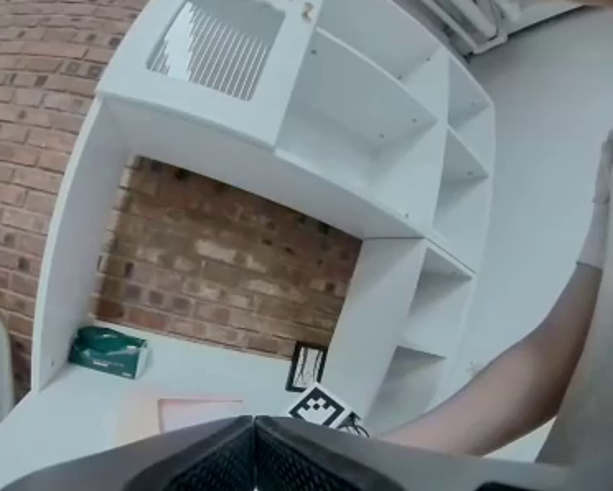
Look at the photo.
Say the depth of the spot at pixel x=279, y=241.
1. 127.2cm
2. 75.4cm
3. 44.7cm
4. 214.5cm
2
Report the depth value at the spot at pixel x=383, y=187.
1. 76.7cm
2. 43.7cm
1
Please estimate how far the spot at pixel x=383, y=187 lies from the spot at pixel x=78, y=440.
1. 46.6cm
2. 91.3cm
2
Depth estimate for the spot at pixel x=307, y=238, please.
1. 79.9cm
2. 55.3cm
1
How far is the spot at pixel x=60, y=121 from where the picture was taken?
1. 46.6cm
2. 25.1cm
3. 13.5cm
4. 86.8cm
1
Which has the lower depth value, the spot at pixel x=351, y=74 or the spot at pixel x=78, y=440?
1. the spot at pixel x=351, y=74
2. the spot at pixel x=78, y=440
2
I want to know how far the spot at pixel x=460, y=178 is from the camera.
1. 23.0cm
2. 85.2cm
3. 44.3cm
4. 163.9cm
2
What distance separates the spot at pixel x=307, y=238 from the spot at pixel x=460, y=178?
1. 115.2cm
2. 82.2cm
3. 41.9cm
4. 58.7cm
4
